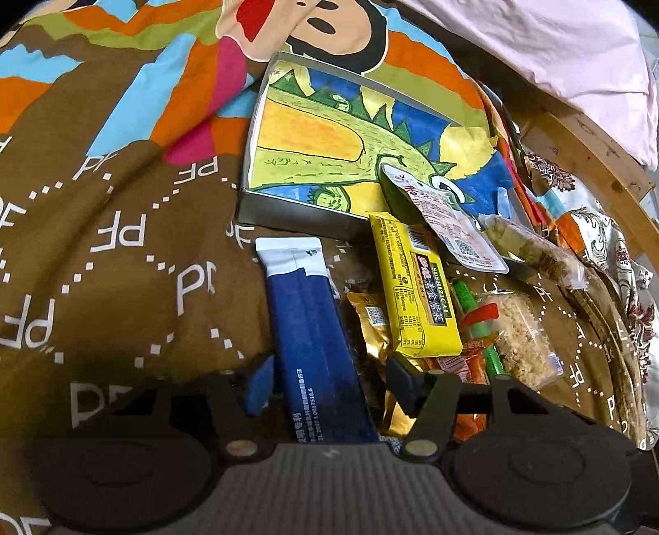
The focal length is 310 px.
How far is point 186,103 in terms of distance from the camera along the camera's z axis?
187 mm

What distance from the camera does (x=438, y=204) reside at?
0.914ft

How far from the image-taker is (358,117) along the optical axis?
341mm

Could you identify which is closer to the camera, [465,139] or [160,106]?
[160,106]

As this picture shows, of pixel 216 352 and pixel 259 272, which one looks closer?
pixel 216 352

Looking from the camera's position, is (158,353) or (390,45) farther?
(390,45)

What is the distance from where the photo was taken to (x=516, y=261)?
0.919 feet

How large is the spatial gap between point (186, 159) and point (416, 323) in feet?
0.652

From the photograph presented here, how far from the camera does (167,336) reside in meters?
0.113

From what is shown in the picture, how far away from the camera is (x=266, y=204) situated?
195mm

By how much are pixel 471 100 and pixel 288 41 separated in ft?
1.191

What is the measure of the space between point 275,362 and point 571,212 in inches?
21.86

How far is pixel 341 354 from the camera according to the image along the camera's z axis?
0.147 m

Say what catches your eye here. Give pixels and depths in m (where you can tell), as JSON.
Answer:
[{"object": "metal tray", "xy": [288, 211], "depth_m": 0.203}, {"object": "long blue packet", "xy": [312, 329], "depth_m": 0.152}, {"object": "wooden rail", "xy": [593, 151]}, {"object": "yellow packet", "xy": [415, 289], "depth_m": 0.184}]

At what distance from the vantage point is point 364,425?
12.7cm

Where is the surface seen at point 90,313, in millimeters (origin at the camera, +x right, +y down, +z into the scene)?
(-111, 13, 107)

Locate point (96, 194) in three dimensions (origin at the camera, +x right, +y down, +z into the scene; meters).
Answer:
(-0.127, -0.050, 0.123)

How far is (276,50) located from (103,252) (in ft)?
1.014
